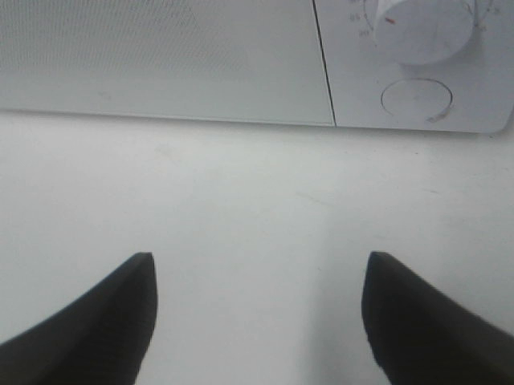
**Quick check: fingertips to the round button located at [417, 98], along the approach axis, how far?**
That'd be 11.7 centimeters.

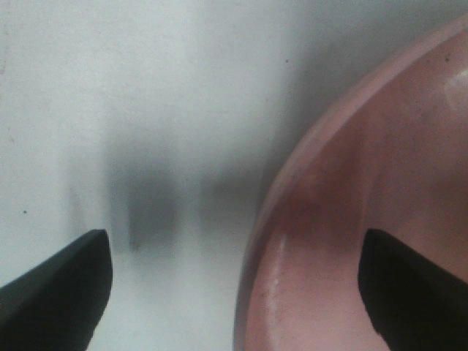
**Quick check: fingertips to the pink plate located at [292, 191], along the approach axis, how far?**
That'd be 1.0 centimeters.

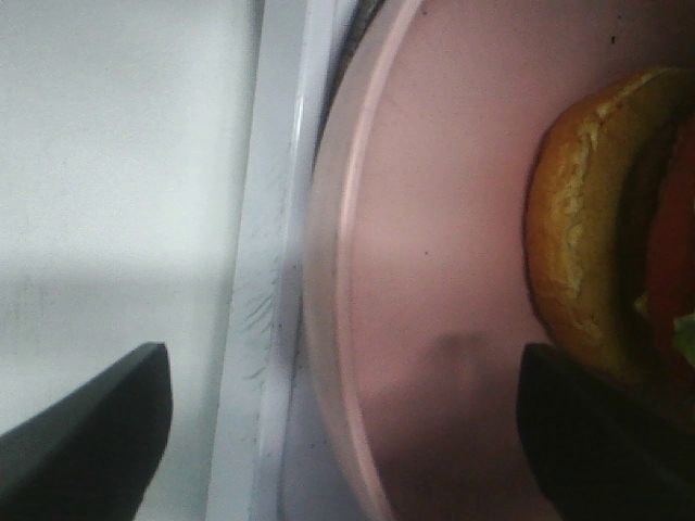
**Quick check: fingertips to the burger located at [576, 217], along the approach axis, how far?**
That'd be 6.3 centimeters.

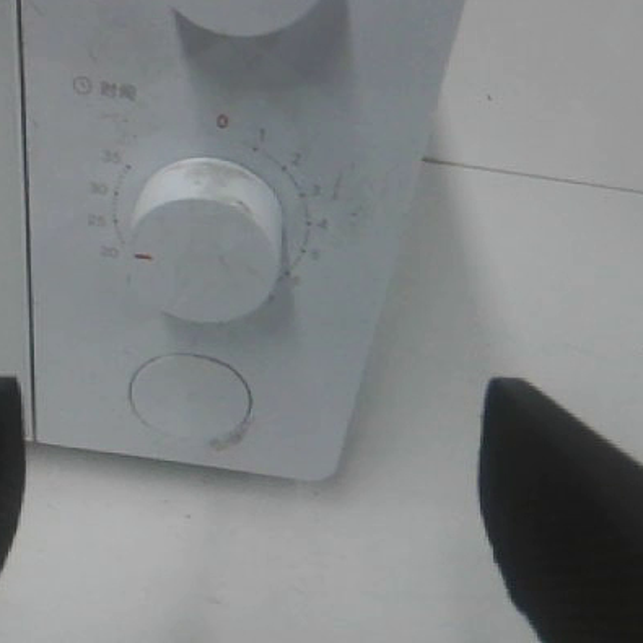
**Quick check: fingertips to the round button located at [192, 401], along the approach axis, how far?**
That'd be 10.4 centimeters.

